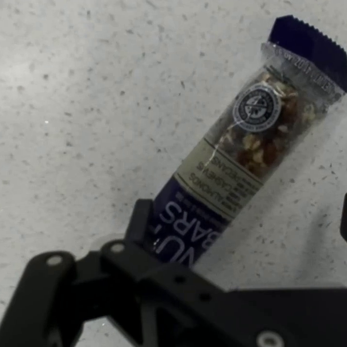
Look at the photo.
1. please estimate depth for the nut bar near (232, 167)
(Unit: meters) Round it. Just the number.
0.15
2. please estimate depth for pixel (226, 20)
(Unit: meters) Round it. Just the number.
0.15
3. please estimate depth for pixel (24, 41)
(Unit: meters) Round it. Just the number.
0.14
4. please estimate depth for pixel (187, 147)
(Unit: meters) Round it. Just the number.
0.17
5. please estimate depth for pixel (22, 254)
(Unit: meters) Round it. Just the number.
0.18
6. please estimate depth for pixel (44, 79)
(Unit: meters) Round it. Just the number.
0.15
